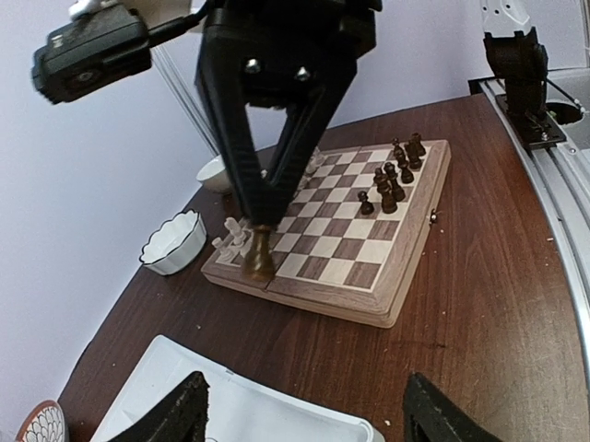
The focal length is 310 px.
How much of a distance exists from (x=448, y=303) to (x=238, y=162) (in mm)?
227

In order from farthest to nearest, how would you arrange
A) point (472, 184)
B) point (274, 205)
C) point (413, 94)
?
point (413, 94), point (472, 184), point (274, 205)

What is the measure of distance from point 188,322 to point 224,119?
355mm

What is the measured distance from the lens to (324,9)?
95 millimetres

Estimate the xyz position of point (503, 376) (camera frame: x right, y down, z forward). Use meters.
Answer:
(0.150, 0.109, 0.181)

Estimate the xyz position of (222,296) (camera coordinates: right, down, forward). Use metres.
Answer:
(-0.110, 0.089, 0.403)

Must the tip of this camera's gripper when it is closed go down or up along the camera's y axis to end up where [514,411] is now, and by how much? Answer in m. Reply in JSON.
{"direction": "down", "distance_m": 0.075}

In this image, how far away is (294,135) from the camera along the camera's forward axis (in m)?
0.124

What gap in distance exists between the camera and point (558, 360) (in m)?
0.165

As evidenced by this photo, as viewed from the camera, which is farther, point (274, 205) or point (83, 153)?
point (83, 153)

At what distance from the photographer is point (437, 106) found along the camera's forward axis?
0.548 meters

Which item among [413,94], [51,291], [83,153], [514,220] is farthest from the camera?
[413,94]

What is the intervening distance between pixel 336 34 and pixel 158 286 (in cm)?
51.4

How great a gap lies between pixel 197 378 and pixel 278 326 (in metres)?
0.242

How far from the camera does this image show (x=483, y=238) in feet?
0.931

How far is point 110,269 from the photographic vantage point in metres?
0.561

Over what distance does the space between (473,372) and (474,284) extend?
86 millimetres

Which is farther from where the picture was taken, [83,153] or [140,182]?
[140,182]

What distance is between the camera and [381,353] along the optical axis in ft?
0.814

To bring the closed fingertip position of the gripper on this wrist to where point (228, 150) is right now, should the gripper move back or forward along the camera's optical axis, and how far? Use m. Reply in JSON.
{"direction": "forward", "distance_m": 0.020}

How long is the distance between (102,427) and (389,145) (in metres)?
0.542

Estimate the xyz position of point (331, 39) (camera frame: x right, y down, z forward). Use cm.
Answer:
(1.1, -7.4, 10.4)

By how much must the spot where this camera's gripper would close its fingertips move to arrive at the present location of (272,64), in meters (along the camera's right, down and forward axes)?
(-0.013, -0.116, 0.013)

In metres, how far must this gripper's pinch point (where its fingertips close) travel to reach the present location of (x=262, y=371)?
0.216

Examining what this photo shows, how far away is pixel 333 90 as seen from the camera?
0.393 feet

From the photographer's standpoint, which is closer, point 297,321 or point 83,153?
point 297,321

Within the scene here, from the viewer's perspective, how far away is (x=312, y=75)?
0.114 meters
